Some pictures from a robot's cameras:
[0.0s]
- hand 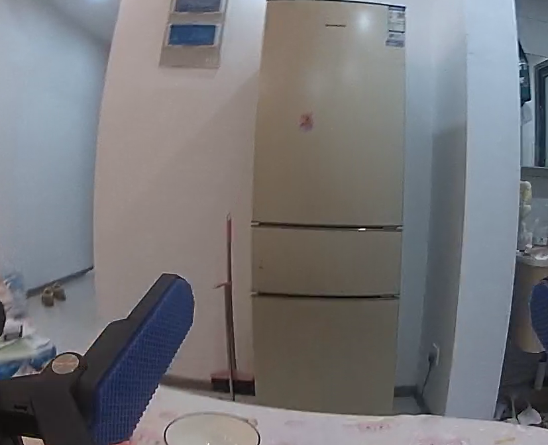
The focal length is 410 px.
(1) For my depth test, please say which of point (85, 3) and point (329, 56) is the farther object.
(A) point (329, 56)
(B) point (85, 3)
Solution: B
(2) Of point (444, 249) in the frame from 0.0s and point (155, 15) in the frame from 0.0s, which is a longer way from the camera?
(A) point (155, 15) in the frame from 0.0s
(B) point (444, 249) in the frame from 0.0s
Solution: A
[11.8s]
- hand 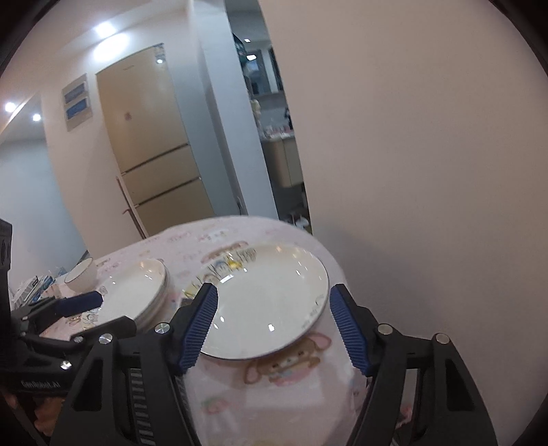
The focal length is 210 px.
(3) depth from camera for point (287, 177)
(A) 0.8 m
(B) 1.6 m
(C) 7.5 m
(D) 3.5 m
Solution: B
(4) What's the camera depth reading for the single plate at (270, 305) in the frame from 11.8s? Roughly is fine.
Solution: 0.3 m
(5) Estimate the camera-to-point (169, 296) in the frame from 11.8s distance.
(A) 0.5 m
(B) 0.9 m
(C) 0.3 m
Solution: C
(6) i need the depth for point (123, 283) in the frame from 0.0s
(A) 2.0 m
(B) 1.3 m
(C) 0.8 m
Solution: A
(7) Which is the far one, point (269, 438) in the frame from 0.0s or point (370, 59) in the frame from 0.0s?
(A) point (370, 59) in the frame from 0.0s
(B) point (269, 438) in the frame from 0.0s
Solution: A
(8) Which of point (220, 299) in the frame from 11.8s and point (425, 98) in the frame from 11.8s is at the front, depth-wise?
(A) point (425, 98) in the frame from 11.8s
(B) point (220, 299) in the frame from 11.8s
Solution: A
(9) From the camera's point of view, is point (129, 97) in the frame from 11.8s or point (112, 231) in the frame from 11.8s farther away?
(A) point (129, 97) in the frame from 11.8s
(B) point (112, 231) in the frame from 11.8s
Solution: B
